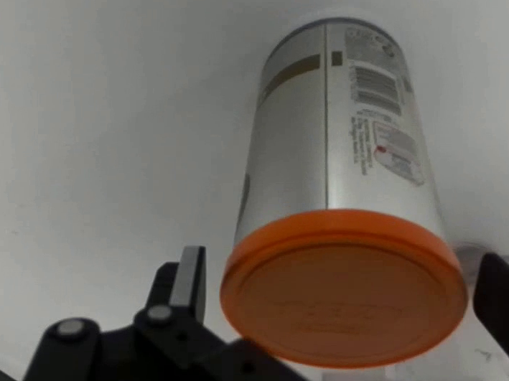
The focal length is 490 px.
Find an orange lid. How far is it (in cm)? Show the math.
Position in the image: (343, 289)
Edge pixels: (221, 288), (465, 288)
Apparent size = 465 − 221 = 244 px
True size ≈ 7.3 cm
Depth = focal length × true size / apparent size = 490 × 7.3 / 244 = 14.7 cm
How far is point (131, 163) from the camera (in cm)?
30.8
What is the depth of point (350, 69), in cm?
19.0
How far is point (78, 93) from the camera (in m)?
0.275
